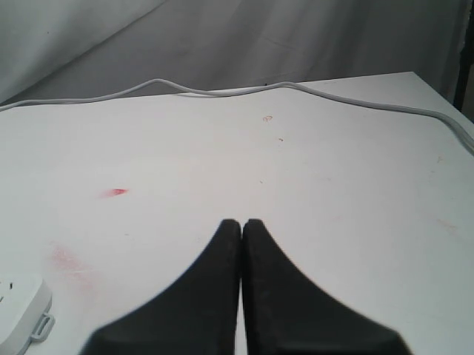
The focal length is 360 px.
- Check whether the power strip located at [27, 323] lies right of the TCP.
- No
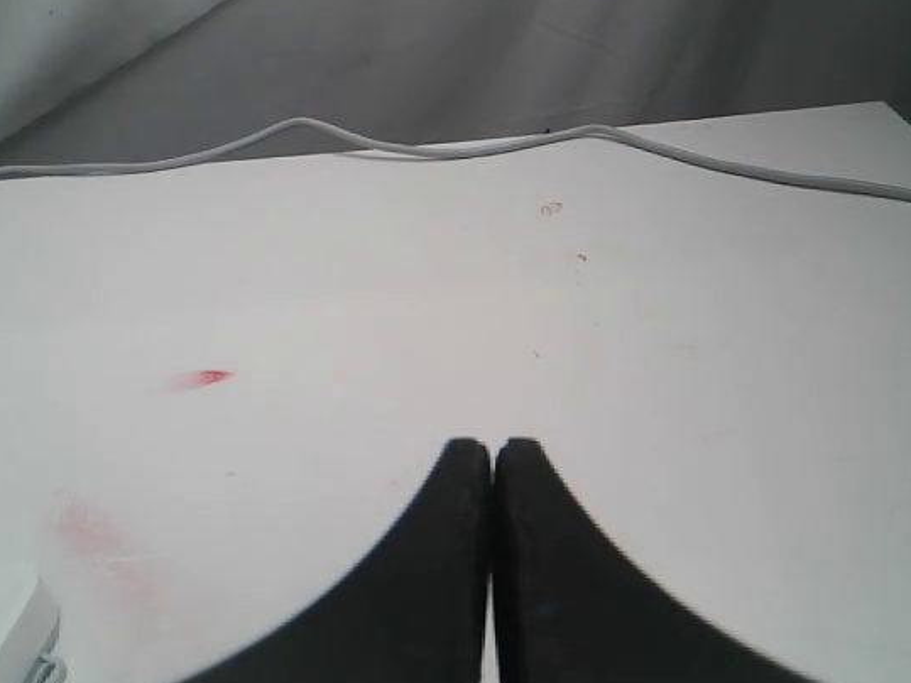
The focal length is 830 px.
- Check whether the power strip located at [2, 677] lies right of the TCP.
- No
